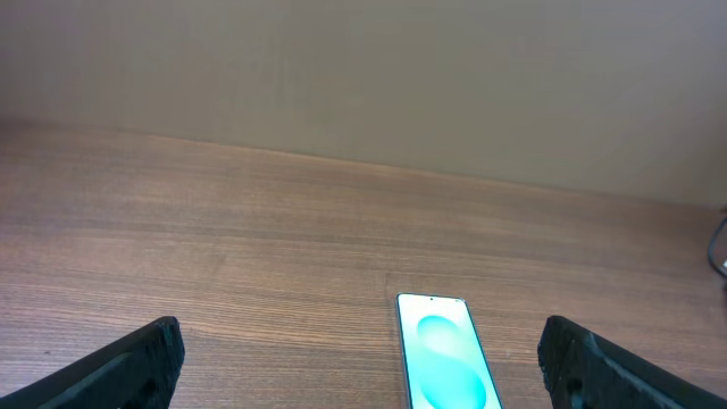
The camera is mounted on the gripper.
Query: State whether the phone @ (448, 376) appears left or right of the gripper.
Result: right
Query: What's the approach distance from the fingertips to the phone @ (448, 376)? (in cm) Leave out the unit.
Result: 12
